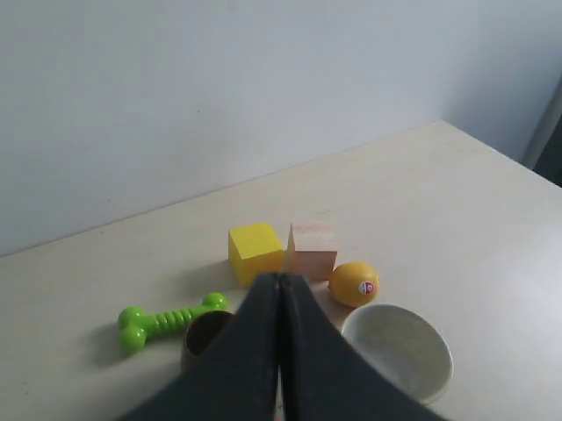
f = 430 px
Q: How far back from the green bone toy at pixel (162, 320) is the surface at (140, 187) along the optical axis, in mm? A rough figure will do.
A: 147mm
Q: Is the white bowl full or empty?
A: Empty
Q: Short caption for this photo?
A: Gripper over toys and dishes on a table
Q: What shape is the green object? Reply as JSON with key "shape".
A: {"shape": "bone"}
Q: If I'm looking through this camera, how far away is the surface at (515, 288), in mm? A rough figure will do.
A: 637mm
